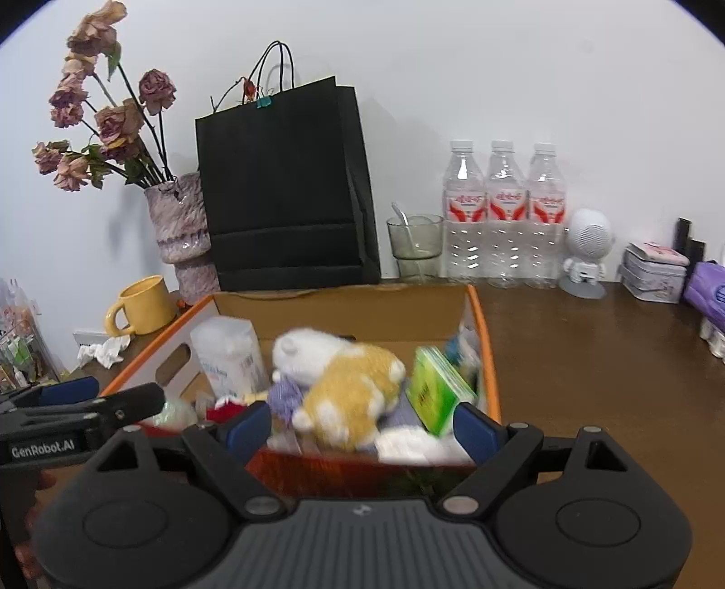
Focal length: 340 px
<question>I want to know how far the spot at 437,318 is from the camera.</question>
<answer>37.4 centimetres</answer>
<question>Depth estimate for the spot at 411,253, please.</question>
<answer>49.4 centimetres</answer>
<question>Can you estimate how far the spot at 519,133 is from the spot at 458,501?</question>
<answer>53.5 centimetres</answer>
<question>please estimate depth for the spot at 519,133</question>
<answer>41.5 centimetres</answer>
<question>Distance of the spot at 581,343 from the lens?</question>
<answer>35.0 centimetres</answer>
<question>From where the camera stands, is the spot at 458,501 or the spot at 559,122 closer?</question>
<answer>The spot at 458,501</answer>
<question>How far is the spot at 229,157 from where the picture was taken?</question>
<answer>43.2 centimetres</answer>
